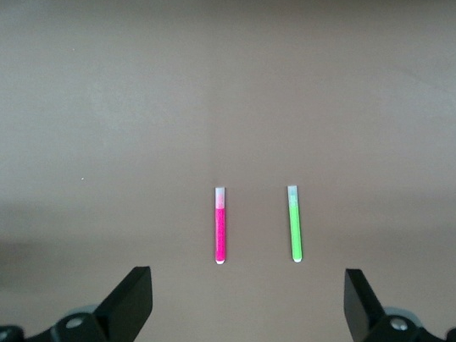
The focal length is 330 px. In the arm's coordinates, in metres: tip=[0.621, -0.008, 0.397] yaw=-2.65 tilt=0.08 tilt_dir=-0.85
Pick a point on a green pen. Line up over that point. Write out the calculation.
Green pen: at (292, 190)
Where the gripper would land: (269, 184)
Gap right in the picture ≈ 0.039 m
Gap up in the picture ≈ -0.010 m
Picture right, in the arm's axes = (cos(yaw), sin(yaw)) = (cos(-2.65), sin(-2.65)) = (-0.882, -0.472)
Picture up, in the arm's axes = (-sin(yaw), cos(yaw)) = (0.472, -0.882)
Move = gap right × picture right + gap up × picture up = 0.039 × (-0.882, -0.472) + (-0.010) × (0.472, -0.882) = (-0.039, -0.010) m
Goal = tip + move = (0.621, -0.008) + (-0.039, -0.010) = (0.582, -0.018) m
Length of the move = √((-0.039)² + (-0.010)²) = 0.040 m
Lined up before moving (within 0.02 m)? 0.040 ≥ 0.02, so no
